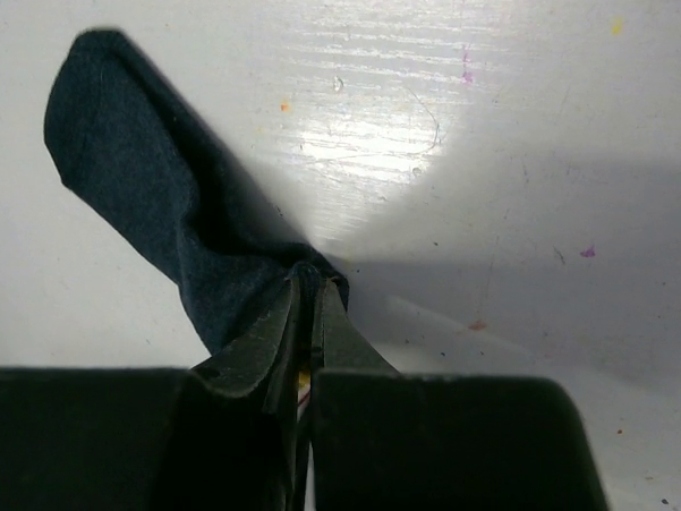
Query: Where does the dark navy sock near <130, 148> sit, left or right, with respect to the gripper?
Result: Left, judging by the image.
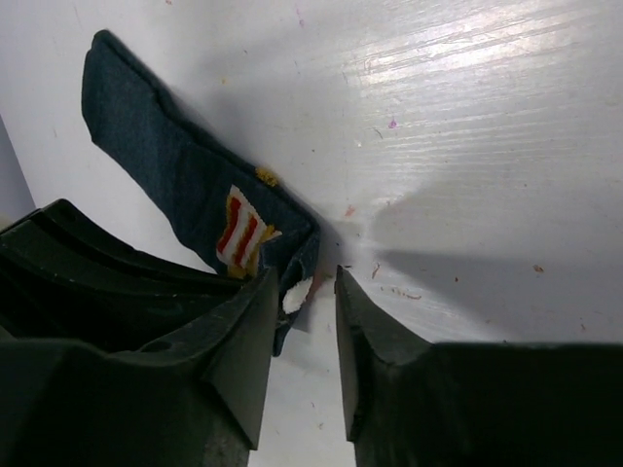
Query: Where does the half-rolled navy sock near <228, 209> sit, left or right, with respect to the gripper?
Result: Left, judging by the image.
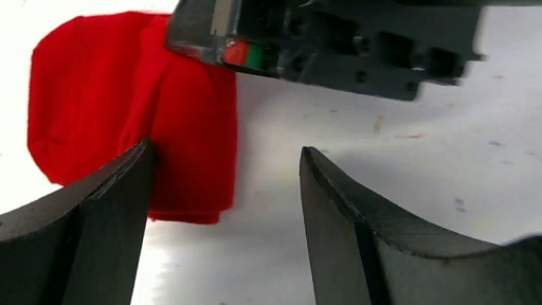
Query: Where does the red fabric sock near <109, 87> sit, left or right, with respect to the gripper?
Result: Left, judging by the image.
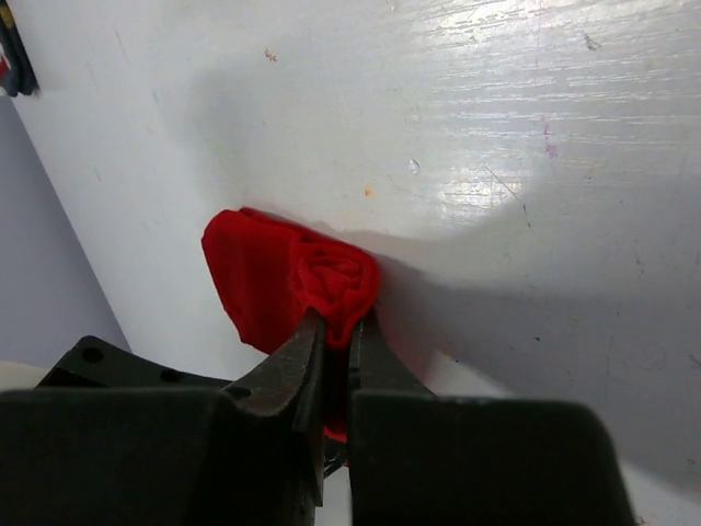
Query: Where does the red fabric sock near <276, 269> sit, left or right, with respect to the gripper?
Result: Left, judging by the image.
